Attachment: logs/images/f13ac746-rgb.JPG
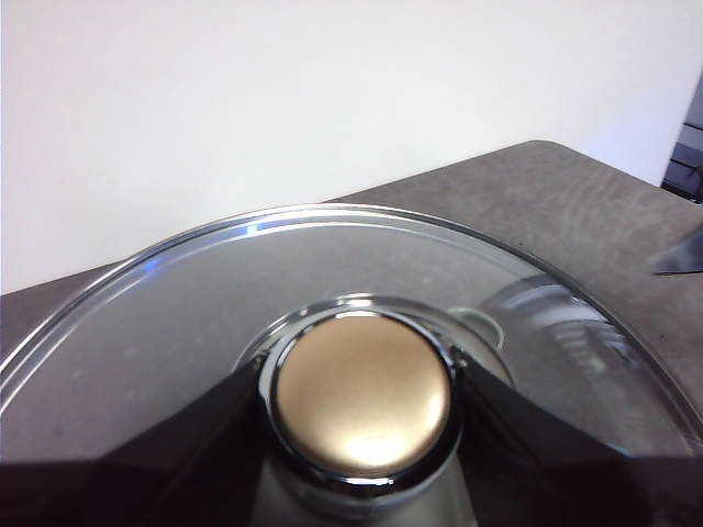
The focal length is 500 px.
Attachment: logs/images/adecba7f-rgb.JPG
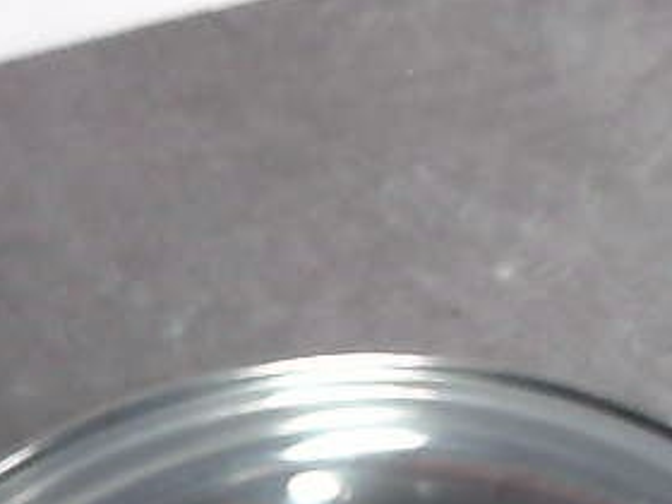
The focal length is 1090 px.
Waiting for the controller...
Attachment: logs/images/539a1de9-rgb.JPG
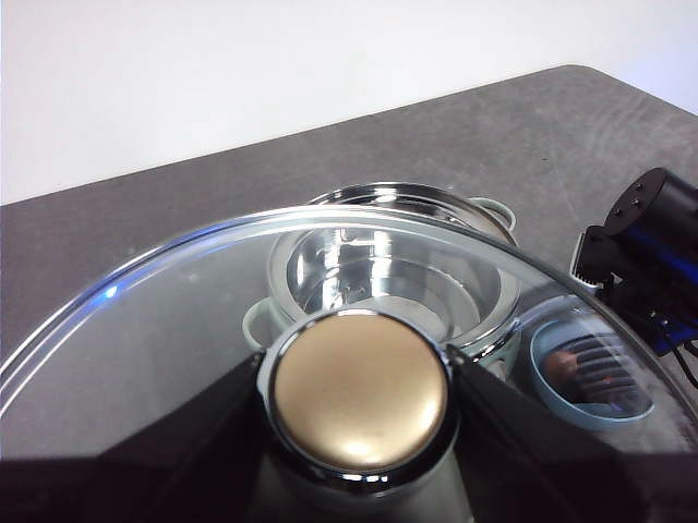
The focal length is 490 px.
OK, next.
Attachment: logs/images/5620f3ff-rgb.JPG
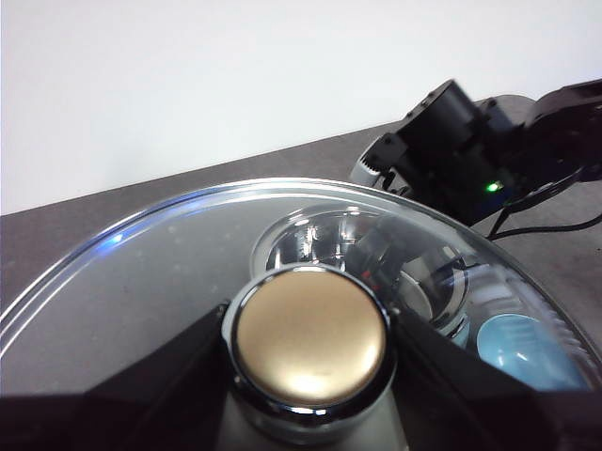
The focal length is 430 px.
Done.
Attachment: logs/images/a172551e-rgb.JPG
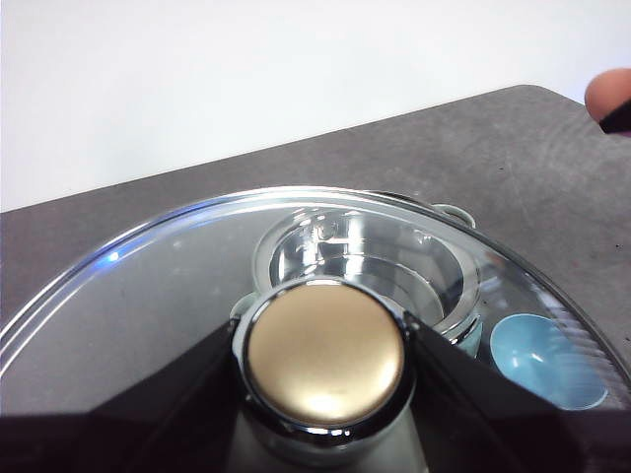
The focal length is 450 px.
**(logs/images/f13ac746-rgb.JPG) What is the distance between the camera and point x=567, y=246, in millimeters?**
806 mm

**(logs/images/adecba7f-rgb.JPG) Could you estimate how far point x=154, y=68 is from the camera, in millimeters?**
634 mm

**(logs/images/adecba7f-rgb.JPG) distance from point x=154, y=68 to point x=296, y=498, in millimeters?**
417 mm

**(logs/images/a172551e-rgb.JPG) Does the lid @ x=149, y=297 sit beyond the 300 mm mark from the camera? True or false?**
false

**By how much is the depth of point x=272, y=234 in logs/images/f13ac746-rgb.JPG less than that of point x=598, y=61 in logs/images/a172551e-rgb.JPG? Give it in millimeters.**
1023 mm

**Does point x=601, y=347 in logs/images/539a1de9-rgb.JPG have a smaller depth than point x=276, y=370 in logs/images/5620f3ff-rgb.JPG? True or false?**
false

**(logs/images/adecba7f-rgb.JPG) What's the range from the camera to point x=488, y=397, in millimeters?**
266 mm

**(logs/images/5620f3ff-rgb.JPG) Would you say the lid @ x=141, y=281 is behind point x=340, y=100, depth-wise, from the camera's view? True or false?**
false

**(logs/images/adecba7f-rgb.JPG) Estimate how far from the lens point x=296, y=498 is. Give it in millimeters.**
259 mm

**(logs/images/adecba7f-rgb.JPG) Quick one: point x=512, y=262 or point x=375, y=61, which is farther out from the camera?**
point x=375, y=61

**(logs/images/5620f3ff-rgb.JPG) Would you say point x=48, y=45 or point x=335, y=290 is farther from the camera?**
point x=48, y=45

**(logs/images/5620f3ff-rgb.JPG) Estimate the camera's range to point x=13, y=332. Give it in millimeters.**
154 mm

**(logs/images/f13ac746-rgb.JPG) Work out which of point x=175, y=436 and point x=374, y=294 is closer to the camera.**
point x=175, y=436

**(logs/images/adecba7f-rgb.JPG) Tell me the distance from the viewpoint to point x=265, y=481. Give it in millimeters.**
258 mm

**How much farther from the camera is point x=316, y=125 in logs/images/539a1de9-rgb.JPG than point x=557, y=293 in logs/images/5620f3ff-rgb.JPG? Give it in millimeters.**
338 mm

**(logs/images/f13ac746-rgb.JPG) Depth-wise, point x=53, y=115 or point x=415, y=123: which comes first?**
point x=53, y=115

